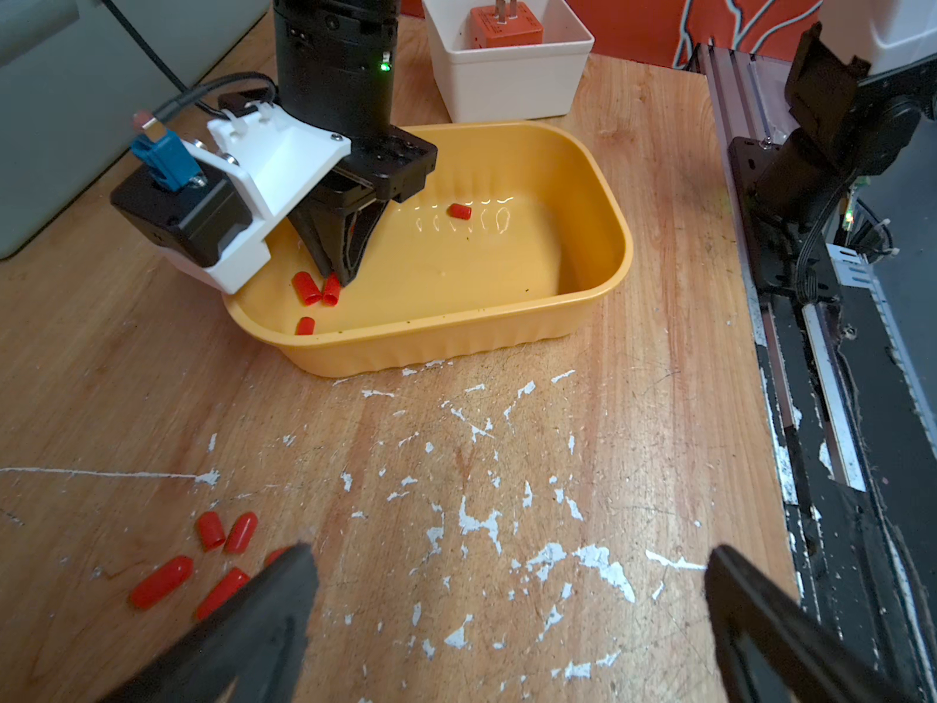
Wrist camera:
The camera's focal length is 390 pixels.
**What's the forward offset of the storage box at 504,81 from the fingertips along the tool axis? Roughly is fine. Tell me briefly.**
0.38 meters more.

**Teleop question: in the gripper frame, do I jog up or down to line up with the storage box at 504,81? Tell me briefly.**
It's up.

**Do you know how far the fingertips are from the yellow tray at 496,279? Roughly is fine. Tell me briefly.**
Around 0.24 meters, I'd say.

